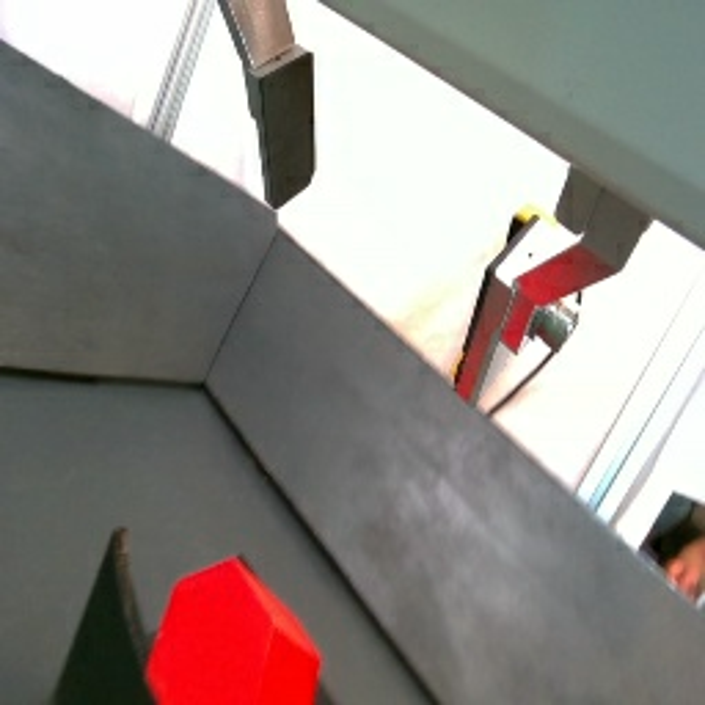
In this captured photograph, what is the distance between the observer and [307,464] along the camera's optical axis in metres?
0.435

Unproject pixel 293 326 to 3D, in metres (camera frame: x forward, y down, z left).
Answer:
(0.529, -0.027, 0.062)

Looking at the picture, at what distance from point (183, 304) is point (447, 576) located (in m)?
0.342

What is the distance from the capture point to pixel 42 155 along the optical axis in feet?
1.205

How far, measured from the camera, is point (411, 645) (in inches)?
13.80

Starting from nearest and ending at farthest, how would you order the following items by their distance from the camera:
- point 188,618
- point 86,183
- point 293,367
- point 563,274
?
point 563,274 < point 188,618 < point 86,183 < point 293,367

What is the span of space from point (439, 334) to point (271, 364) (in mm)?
238

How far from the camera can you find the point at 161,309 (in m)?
0.450

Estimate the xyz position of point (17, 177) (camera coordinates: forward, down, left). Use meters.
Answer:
(0.349, -0.109, 0.267)

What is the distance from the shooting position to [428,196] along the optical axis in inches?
24.49

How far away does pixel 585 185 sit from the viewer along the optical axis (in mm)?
91

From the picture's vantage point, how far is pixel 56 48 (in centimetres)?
80.2

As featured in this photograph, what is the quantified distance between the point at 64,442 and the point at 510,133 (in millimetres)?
577

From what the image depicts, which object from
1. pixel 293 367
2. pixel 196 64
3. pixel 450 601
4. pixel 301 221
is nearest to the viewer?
pixel 450 601

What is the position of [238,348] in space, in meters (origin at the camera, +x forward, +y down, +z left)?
(0.515, -0.006, 0.126)

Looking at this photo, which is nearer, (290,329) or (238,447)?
(238,447)

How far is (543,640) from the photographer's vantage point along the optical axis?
352mm

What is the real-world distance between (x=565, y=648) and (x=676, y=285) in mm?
332

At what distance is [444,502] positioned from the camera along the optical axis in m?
0.412

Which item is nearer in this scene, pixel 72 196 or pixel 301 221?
pixel 72 196

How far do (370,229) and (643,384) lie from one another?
383 mm

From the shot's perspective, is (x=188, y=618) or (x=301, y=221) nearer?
(x=188, y=618)

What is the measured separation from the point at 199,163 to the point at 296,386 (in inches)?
9.32
